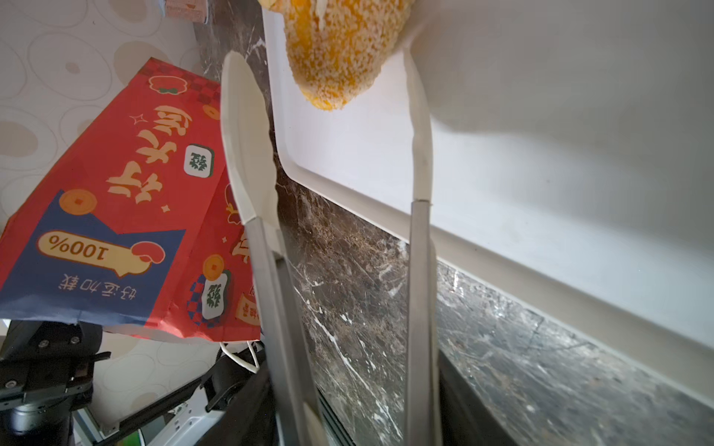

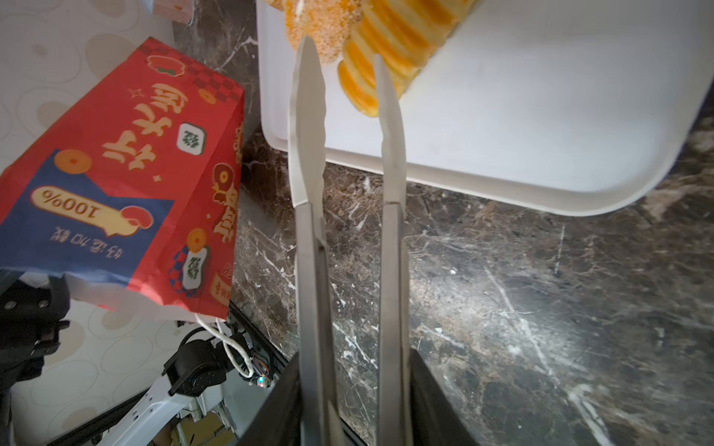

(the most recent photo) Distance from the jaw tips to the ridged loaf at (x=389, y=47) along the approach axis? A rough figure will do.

14 cm

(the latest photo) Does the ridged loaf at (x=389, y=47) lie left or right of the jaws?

Right

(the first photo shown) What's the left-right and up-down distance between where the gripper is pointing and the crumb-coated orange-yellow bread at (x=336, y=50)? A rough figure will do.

1 cm to the left, 10 cm up

